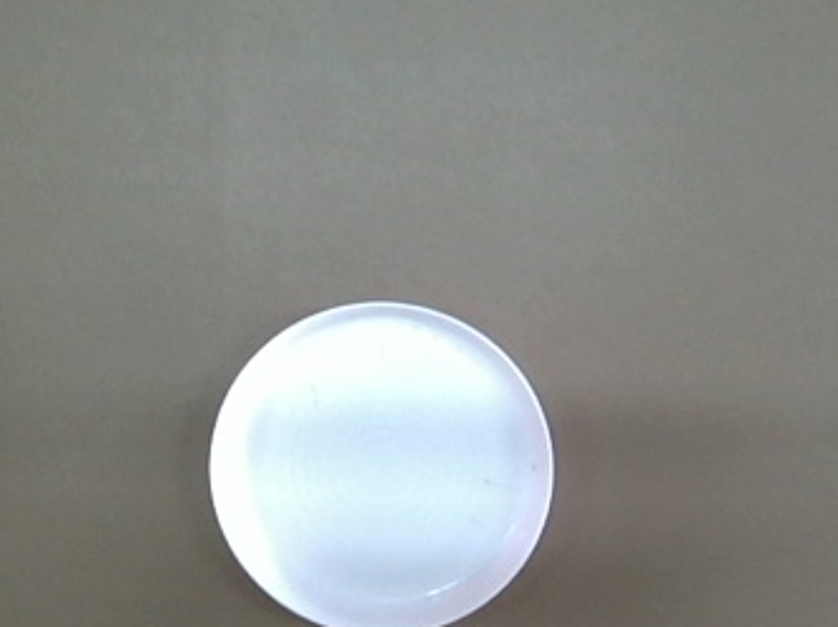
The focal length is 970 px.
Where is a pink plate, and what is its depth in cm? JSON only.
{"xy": [385, 470], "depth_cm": 54.2}
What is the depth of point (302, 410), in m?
0.534
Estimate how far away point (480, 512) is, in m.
0.547
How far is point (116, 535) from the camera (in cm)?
55.0
